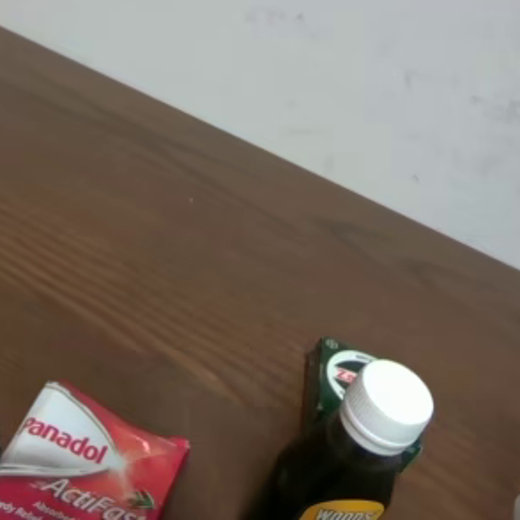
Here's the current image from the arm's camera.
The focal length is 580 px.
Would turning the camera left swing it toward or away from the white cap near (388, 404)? away from
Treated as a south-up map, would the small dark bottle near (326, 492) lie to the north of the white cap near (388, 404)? yes
